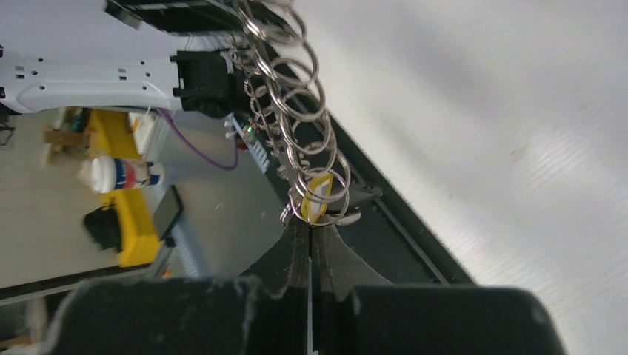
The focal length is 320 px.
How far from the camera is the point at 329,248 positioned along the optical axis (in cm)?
9.7

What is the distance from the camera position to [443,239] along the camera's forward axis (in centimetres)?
33.9

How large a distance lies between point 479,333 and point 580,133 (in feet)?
1.03

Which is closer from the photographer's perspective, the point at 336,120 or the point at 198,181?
the point at 336,120

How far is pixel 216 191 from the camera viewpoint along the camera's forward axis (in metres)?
0.66

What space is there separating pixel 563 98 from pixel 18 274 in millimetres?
2721

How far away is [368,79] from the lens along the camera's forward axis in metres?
0.40

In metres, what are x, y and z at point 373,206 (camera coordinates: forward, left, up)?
(0.401, -0.074, -0.033)

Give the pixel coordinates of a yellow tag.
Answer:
[320, 190]

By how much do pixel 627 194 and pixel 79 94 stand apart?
569 millimetres

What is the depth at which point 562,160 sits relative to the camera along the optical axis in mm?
269

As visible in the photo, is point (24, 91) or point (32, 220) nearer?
point (24, 91)

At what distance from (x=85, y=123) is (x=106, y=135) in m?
0.40

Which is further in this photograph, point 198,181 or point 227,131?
point 198,181

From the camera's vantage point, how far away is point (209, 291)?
3.2cm

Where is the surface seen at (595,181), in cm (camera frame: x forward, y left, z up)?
(25.5, -22.7, -0.1)

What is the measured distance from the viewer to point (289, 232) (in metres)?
0.11

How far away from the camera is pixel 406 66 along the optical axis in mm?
363
